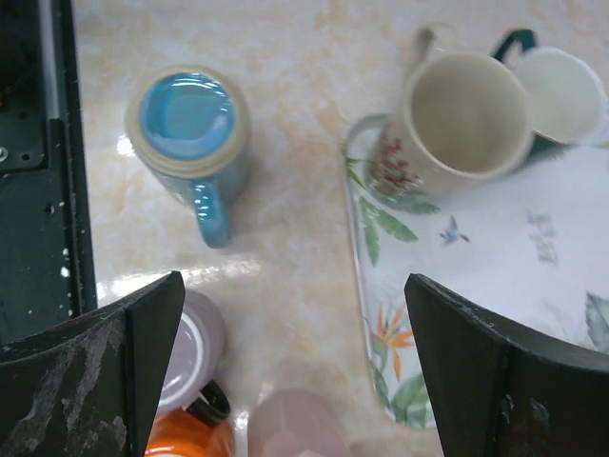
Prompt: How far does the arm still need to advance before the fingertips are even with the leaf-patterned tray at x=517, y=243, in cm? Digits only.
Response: 16.1

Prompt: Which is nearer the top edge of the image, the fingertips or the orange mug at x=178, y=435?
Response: The fingertips

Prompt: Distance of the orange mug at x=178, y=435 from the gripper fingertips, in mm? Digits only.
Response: 188

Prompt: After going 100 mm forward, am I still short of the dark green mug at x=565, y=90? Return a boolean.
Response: True

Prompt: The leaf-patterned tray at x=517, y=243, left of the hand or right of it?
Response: right

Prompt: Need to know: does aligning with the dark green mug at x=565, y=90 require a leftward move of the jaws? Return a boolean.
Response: False

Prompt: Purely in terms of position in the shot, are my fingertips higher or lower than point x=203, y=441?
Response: Higher

